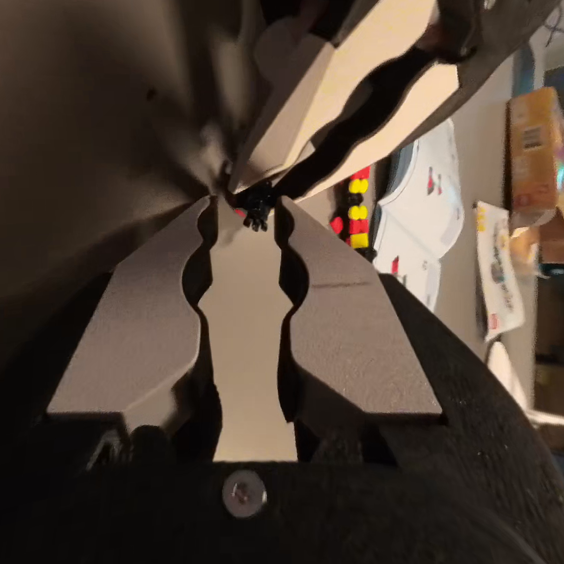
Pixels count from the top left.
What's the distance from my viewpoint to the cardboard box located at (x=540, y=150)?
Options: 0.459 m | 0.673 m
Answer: 0.459 m
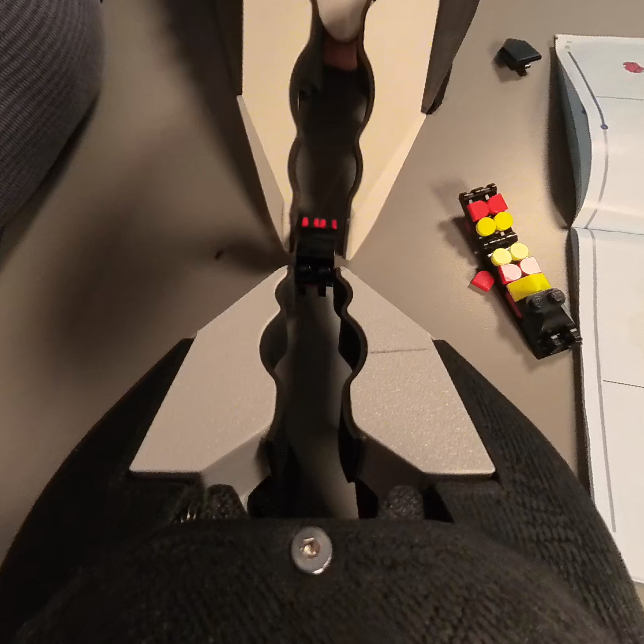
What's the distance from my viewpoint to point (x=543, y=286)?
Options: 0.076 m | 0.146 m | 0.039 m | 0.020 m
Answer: 0.146 m
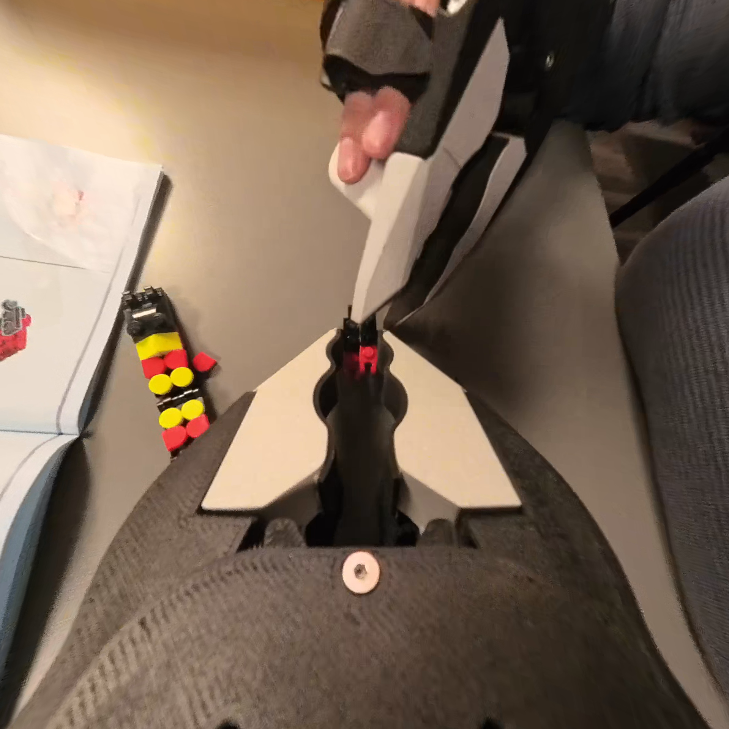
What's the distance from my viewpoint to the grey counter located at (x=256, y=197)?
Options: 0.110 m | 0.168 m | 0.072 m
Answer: 0.168 m
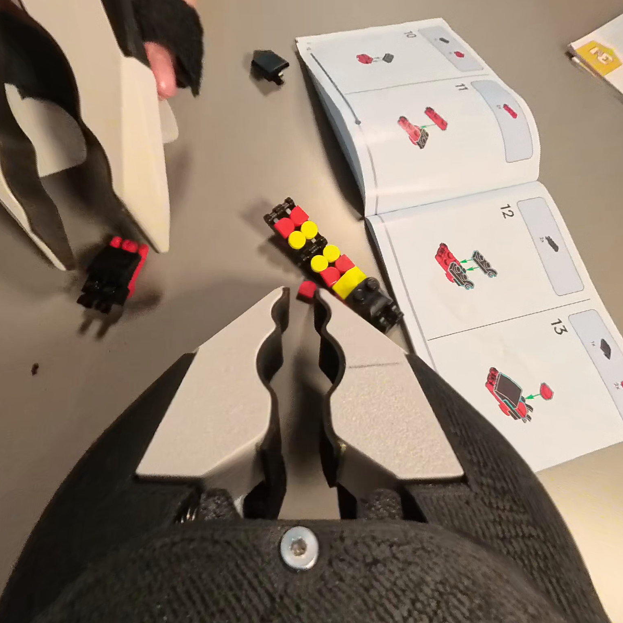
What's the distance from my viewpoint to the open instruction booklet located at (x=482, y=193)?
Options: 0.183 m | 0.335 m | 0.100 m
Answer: 0.183 m
